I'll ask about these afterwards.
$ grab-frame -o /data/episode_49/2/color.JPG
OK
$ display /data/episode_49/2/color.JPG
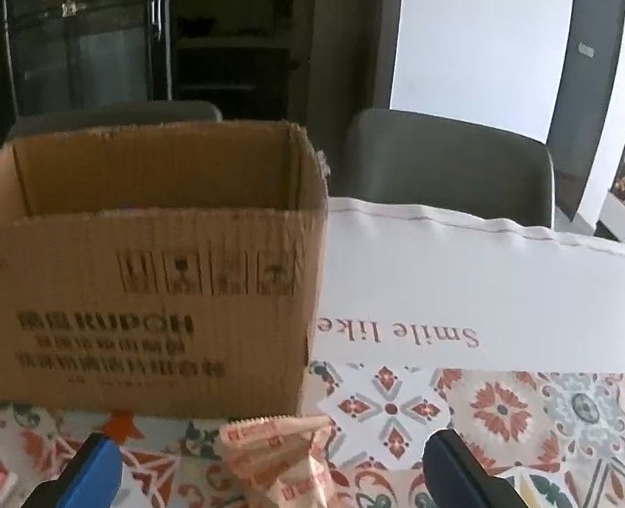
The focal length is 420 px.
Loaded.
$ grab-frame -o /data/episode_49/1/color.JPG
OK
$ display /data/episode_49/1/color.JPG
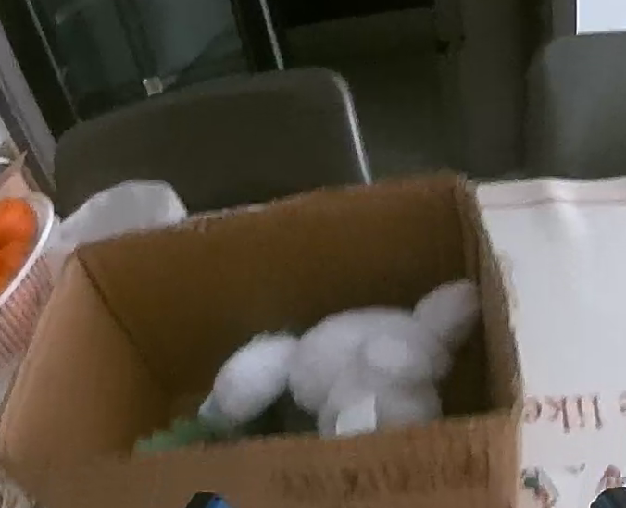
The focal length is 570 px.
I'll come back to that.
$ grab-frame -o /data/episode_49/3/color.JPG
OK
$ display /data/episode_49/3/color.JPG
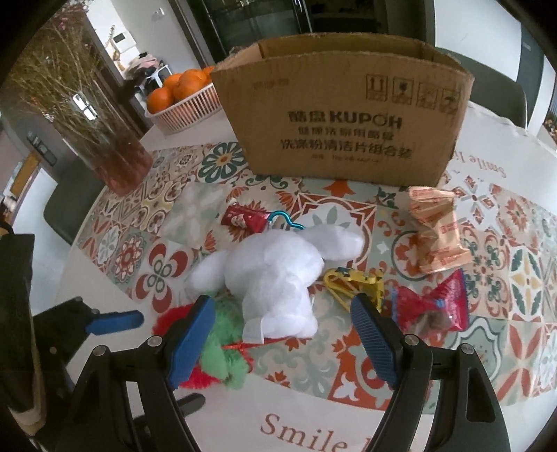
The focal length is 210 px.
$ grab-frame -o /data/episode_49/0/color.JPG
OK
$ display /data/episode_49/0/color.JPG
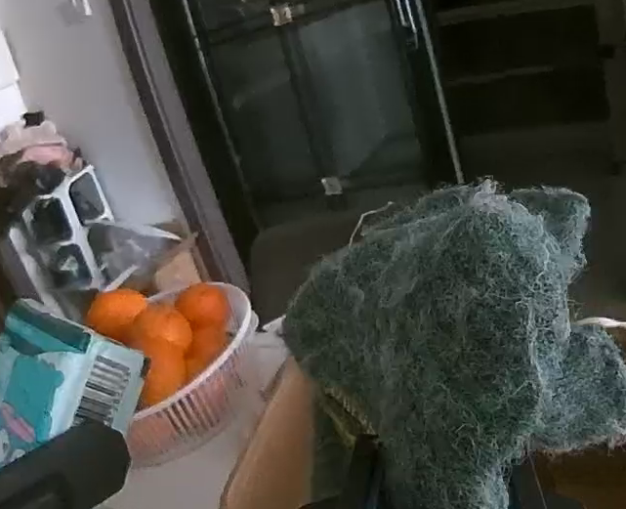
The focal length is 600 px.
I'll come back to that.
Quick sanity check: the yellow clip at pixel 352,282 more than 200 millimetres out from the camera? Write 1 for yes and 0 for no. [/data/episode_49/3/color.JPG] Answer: 0
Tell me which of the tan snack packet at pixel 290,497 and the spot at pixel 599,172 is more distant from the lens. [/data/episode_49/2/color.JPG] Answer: The spot at pixel 599,172.
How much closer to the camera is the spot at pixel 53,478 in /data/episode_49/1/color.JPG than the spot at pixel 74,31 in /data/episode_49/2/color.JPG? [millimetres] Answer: 976 millimetres.
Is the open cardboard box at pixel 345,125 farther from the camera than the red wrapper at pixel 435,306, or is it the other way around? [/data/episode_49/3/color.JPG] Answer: The open cardboard box.
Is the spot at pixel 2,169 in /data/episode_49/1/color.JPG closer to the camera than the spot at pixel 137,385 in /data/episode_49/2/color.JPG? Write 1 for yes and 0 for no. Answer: 0
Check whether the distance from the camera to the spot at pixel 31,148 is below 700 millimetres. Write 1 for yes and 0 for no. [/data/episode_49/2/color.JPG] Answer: 1
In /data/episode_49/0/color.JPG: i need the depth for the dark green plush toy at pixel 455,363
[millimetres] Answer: 90 millimetres.
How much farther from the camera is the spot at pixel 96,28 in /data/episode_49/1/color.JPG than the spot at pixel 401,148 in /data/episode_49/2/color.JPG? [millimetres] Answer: 843 millimetres.
